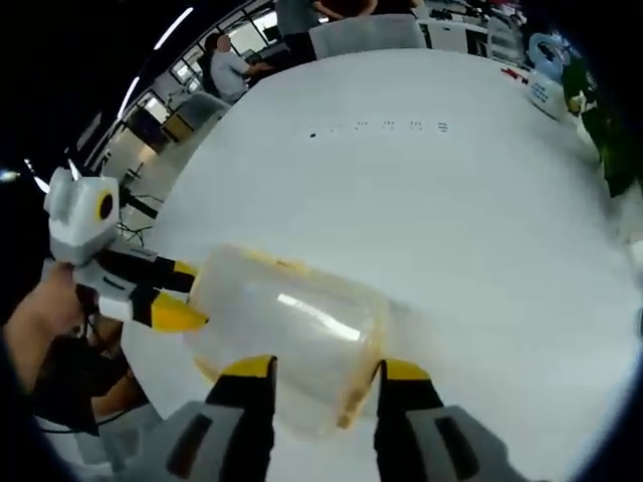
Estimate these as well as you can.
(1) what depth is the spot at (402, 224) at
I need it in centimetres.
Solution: 20.4
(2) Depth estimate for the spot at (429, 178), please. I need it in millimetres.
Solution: 211
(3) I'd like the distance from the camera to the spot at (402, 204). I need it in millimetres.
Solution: 212
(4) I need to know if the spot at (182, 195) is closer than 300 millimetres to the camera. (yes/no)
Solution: no
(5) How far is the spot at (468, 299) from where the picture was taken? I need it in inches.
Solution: 6.1
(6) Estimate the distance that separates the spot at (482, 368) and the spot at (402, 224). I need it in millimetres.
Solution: 163
